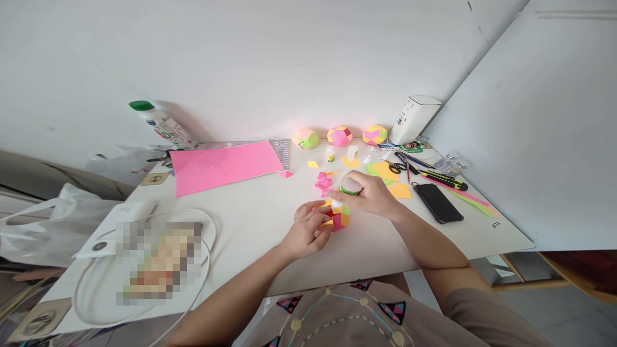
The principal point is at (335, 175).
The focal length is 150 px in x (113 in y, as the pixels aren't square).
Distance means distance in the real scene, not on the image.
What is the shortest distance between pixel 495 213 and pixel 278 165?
674 mm

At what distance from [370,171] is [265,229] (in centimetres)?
37.5

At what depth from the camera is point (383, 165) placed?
0.542m

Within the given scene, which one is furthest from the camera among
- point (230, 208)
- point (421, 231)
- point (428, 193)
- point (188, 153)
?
point (188, 153)

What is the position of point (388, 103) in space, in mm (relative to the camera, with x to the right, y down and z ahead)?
(196, -354, 573)

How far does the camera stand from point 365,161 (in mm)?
546

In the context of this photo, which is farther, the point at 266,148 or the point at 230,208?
the point at 266,148

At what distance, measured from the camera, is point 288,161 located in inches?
21.01

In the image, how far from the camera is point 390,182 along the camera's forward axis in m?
0.492

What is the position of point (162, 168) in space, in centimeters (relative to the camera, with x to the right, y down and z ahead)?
(-54.4, -2.9, 48.4)

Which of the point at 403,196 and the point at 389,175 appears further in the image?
the point at 389,175

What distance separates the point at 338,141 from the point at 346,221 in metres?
0.378

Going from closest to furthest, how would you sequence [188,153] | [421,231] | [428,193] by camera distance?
[421,231]
[428,193]
[188,153]

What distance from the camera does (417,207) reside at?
1.426ft

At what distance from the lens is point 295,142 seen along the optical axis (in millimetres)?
548

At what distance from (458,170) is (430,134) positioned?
0.778ft

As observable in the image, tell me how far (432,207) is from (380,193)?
290 mm

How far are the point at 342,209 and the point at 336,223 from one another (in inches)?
1.50

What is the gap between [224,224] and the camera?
0.379 metres

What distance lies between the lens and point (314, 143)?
0.549m

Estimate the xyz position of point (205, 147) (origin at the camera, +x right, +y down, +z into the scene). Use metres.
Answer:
(-0.482, -0.137, 0.570)

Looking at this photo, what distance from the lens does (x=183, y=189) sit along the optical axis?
17.30 inches

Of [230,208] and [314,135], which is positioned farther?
[314,135]
